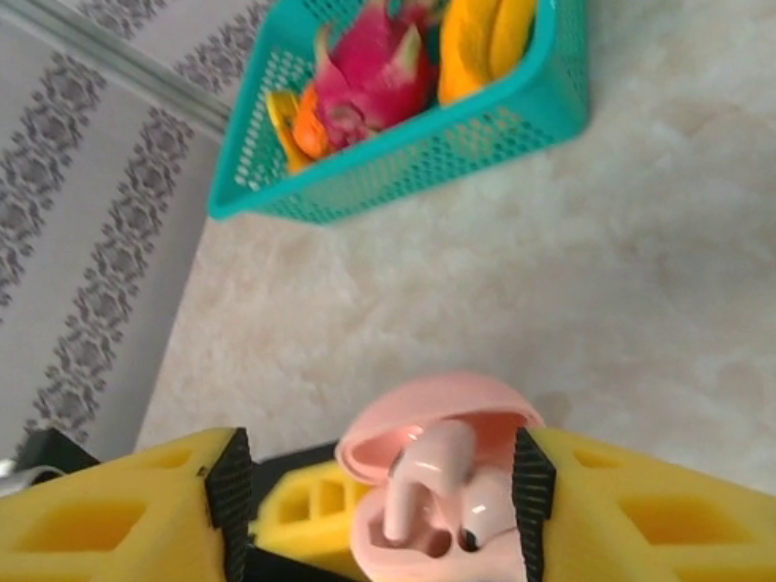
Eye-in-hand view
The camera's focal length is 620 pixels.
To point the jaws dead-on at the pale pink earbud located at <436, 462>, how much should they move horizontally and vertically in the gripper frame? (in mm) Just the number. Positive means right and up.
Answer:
11, -29
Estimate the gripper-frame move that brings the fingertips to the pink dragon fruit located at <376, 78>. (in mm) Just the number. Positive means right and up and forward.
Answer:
-1, -38, 421
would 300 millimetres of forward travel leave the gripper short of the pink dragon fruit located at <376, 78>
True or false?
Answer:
true
